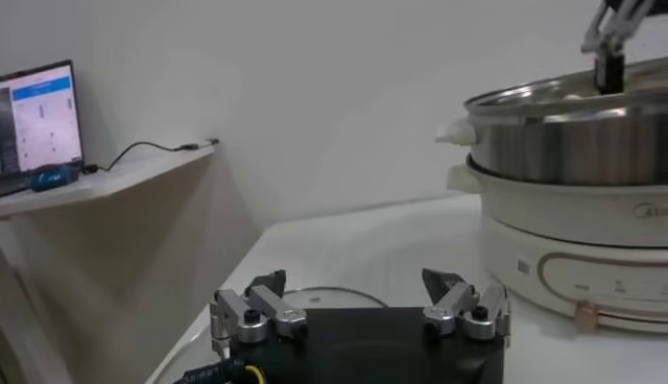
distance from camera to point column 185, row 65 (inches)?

about 28.9 in

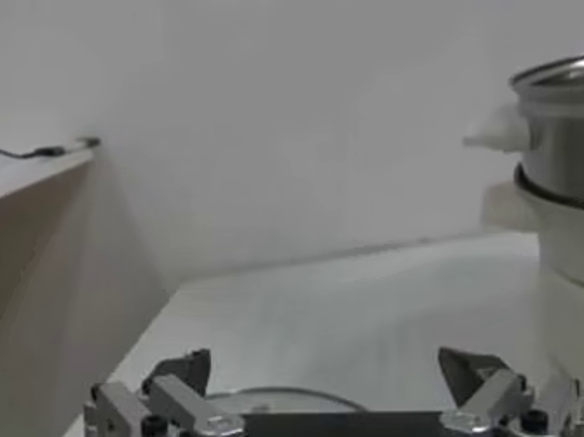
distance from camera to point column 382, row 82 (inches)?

about 28.0 in

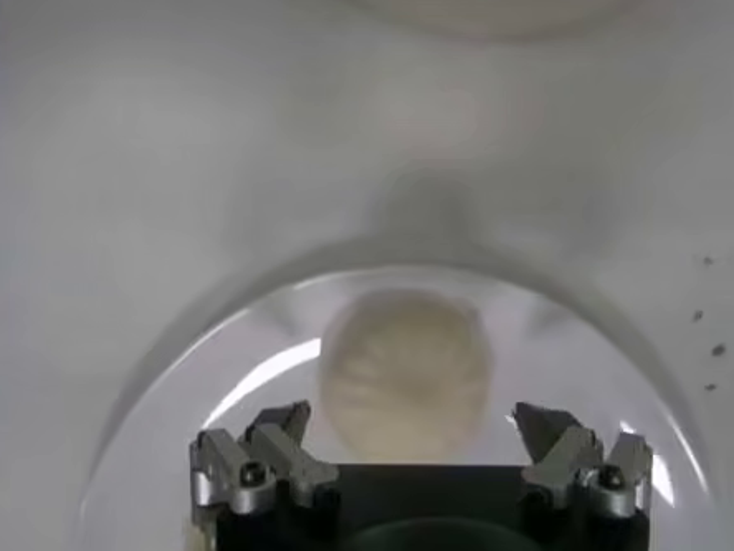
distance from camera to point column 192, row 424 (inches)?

about 10.8 in

